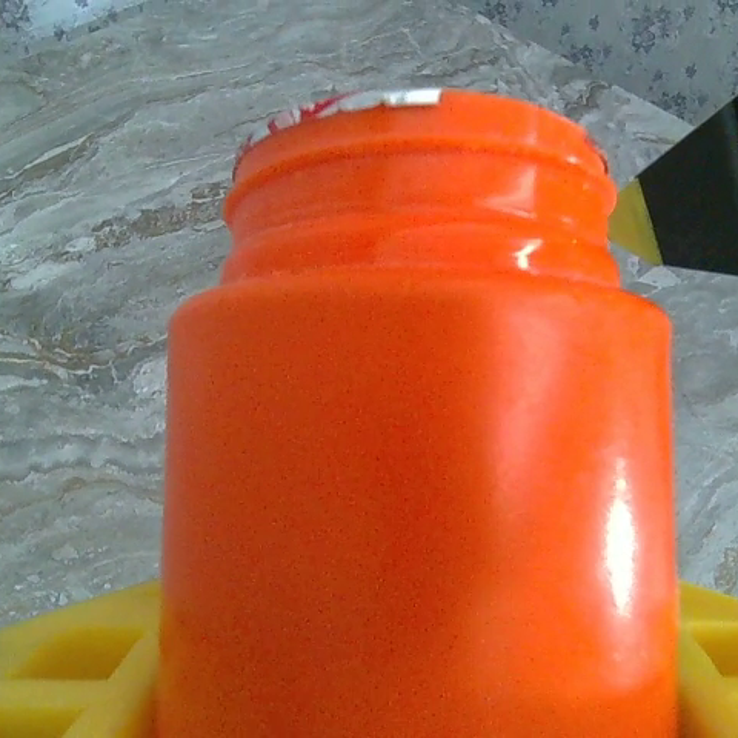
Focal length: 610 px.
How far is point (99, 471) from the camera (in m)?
0.302
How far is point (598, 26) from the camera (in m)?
0.633
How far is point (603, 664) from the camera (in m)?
0.051
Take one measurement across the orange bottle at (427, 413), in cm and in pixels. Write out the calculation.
Actual size ≈ 5.1 cm
Edges: (168, 413), (671, 413)
Size in pixels = 671 − 168 = 503 px
